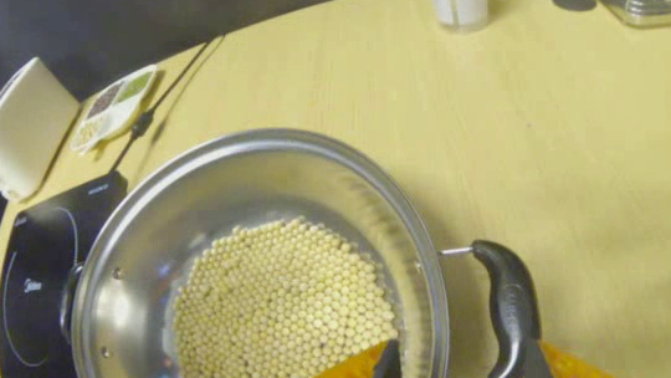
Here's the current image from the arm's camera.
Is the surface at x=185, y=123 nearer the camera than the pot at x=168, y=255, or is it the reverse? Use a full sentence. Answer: Comparing the surface at x=185, y=123 and the pot at x=168, y=255, the smaller distance from the camera belongs to the pot at x=168, y=255.
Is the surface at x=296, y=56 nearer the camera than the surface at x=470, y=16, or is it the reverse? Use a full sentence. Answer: Comparing the surface at x=296, y=56 and the surface at x=470, y=16, the smaller distance from the camera belongs to the surface at x=470, y=16.
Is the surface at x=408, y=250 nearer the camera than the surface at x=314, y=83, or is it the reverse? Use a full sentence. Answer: Comparing the surface at x=408, y=250 and the surface at x=314, y=83, the smaller distance from the camera belongs to the surface at x=408, y=250.
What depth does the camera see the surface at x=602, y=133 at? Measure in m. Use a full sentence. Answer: The camera sees the surface at x=602, y=133 at a depth of 0.262 m.
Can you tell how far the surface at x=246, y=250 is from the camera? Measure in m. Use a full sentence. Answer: The z-distance from the camera to the surface at x=246, y=250 is 0.301 m.
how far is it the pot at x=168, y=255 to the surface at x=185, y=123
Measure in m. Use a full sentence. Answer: distance from the pot at x=168, y=255 to the surface at x=185, y=123 is roughly 0.241 m
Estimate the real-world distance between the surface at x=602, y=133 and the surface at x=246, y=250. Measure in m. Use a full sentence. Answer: The straight-line distance between the surface at x=602, y=133 and the surface at x=246, y=250 is 0.300 m.
